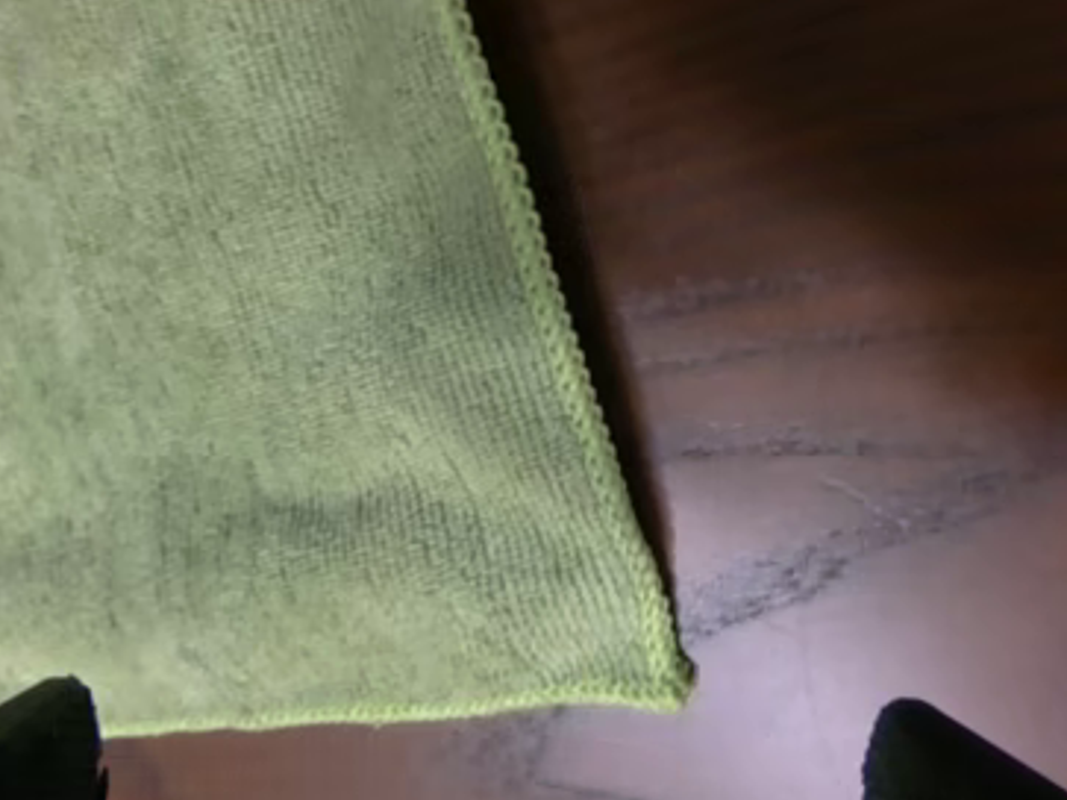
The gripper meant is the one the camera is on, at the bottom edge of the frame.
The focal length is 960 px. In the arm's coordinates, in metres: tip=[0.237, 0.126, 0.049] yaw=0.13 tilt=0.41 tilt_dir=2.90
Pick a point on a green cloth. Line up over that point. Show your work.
Green cloth: at (66, 375)
Where the gripper would land: (624, 546)
Error right in the image ≈ -0.114 m
Error up in the image ≈ 0.016 m
Image right, in the arm's axes = (cos(yaw), sin(yaw)) = (cos(0.13), sin(0.13)) = (0.992, 0.130)
Image up, in the arm's axes = (-sin(yaw), cos(yaw)) = (-0.130, 0.992)
Move = error right · image right + error up · image up = -0.114 · (0.992, 0.130) + 0.016 · (-0.130, 0.992) = (-0.115, 0.001) m
New position = tip + move = (0.237, 0.126) + (-0.115, 0.001) = (0.122, 0.127) m
Distance to move = √((-0.115)² + 0.001²) = 0.115 m
Lined up to begin with (within 0.02 m)? 0.115 ≥ 0.02, so no
